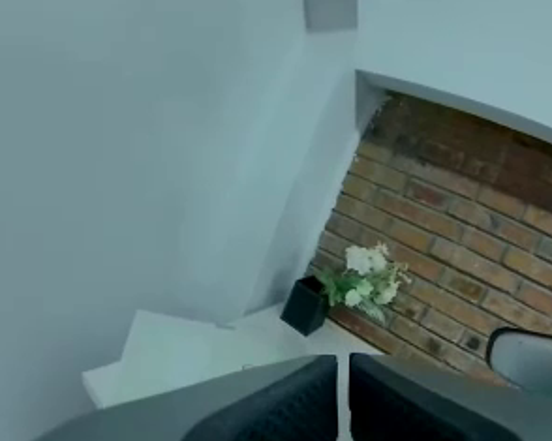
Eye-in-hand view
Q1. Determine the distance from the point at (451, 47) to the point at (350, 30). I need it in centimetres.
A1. Roughly 25.0 centimetres.

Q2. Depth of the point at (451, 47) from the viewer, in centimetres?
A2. Approximately 49.0 centimetres.

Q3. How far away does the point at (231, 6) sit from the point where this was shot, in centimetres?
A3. Maybe 51.3 centimetres.

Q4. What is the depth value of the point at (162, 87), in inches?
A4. Maybe 19.9 inches.

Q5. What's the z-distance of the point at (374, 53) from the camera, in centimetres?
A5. That's 60.2 centimetres.

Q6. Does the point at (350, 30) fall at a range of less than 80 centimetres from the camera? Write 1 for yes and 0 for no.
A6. 1

